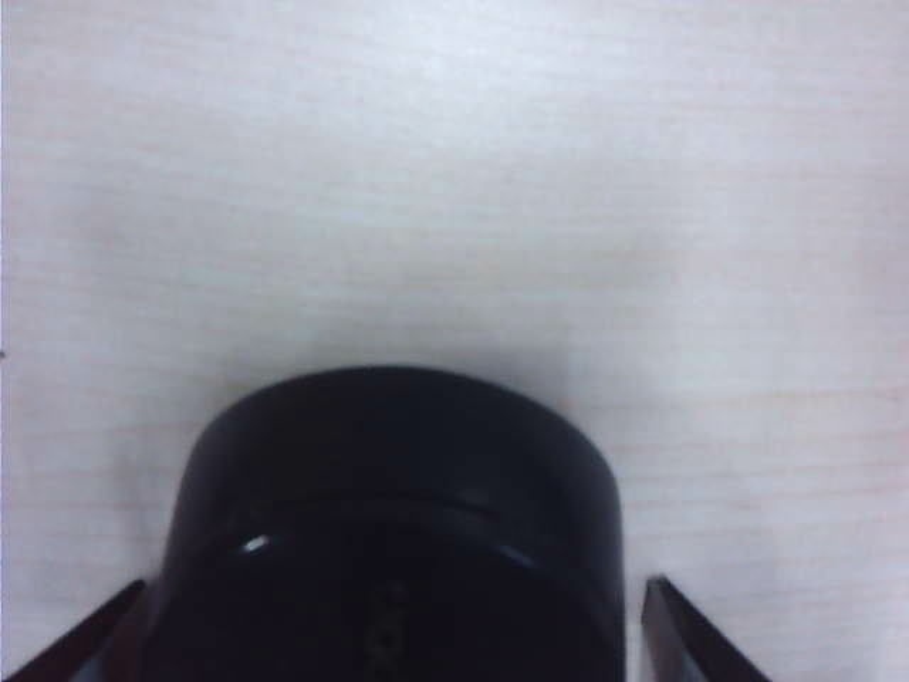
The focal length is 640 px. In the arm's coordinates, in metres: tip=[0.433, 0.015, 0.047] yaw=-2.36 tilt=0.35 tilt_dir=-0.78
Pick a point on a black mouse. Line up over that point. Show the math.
Black mouse: at (398, 524)
Spot straight below the gripper: (409, 554)
Gap right in the image ≈ 0.002 m
Gap up in the image ≈ 0.022 m
Image right, in the arm's axes = (cos(yaw), sin(yaw)) = (cos(-2.36), sin(-2.36)) = (-0.710, -0.704)
Image up, in the arm's axes = (-sin(yaw), cos(yaw)) = (0.704, -0.710)
Move = gap right · image right + gap up · image up = 0.002 · (-0.710, -0.704) + 0.022 · (0.704, -0.710) = (0.014, -0.017) m
Target = tip + move = (0.433, 0.015) + (0.014, -0.017) = (0.447, -0.002) m
Length of the move = √(0.014² + (-0.017)²) = 0.022 m
Lined up before moving (within 0.02 m)? 0.022 ≥ 0.02, so no
